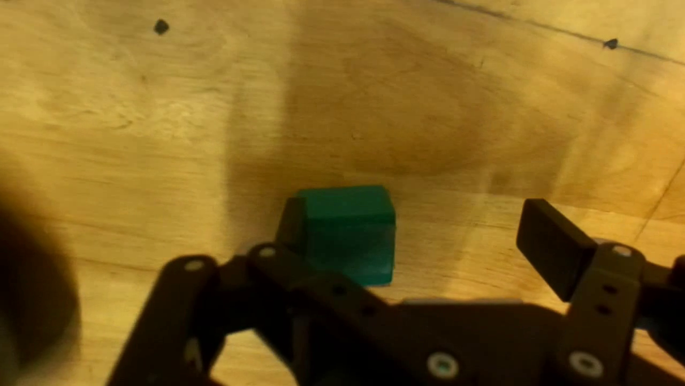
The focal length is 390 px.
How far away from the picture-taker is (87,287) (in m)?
0.184

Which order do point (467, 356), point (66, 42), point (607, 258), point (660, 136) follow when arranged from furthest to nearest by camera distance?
point (660, 136) > point (66, 42) > point (607, 258) > point (467, 356)

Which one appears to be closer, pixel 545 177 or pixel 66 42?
pixel 66 42

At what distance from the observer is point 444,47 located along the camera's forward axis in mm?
158

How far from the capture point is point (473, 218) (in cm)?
19.1

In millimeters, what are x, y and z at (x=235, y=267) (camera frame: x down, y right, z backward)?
(21, -32, -114)

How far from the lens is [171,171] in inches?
6.59

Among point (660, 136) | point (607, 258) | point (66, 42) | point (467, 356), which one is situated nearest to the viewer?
point (467, 356)

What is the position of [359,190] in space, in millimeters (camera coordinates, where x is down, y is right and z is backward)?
(-2, 6, -170)

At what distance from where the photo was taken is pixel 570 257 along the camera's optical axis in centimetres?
12.8

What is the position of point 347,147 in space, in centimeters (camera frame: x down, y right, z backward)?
(-2.1, 0.1, -17.1)

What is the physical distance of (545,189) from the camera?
0.188 m

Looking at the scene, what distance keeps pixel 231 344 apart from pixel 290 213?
4.17 inches

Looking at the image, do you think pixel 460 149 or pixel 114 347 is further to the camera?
pixel 114 347

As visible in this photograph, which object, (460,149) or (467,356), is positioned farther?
(460,149)

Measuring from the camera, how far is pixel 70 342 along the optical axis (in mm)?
195

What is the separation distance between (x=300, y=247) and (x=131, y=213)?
0.090 m

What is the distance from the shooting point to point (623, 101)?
17.3cm

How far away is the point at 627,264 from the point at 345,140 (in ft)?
0.352

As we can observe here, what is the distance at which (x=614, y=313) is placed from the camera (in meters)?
0.083

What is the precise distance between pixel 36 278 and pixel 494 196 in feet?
0.709

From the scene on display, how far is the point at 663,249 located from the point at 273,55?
218 millimetres

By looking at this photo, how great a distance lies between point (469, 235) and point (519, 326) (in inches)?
4.31
